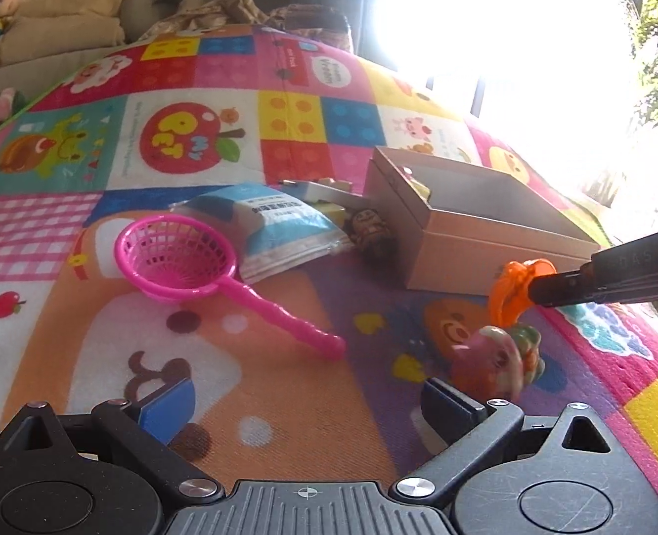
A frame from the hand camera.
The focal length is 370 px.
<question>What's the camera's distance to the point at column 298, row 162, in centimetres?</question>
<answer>Approximately 49.9 cm.</answer>
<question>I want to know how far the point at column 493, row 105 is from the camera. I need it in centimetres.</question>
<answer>That's 248.4 cm.</answer>
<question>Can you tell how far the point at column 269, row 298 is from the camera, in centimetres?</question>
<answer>About 25.8 cm from the camera.</answer>
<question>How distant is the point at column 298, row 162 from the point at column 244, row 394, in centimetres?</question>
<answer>I get 38.0 cm.</answer>
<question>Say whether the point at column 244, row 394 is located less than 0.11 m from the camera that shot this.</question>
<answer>No.</answer>
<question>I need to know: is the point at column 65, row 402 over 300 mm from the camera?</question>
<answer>No.</answer>
